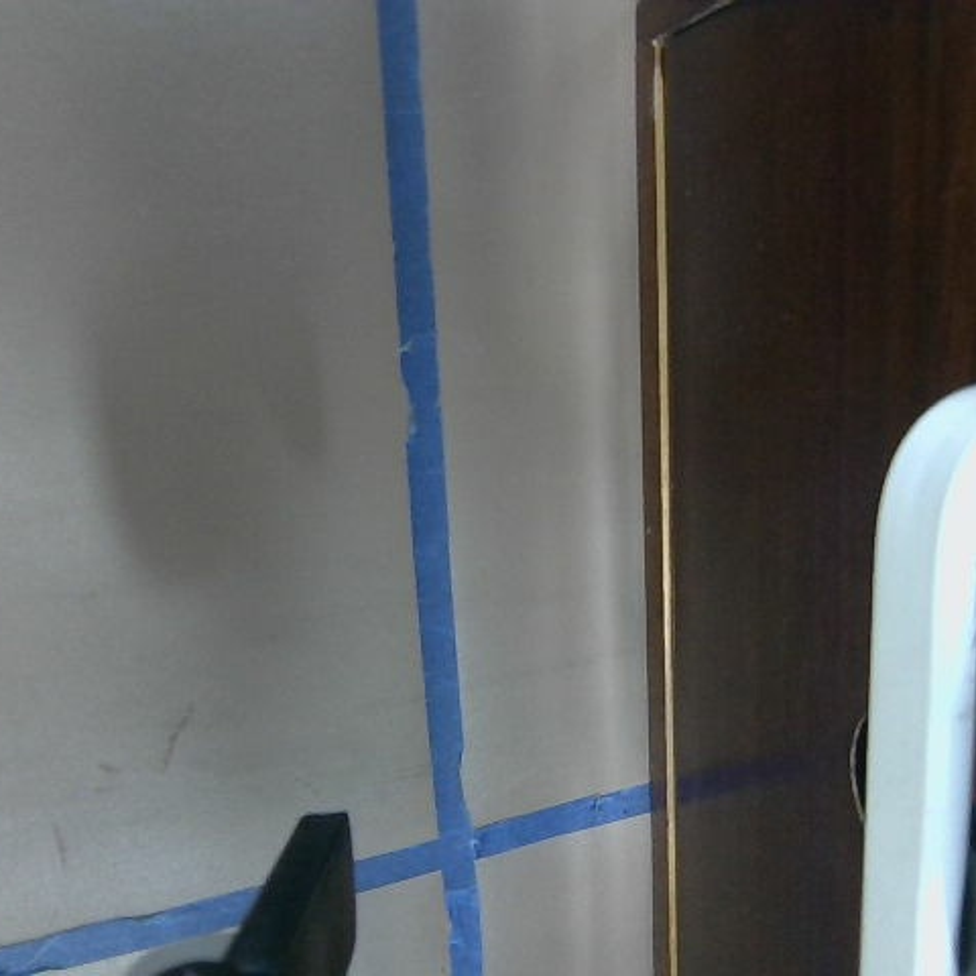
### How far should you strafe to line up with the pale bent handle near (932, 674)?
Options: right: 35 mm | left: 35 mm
right: 35 mm

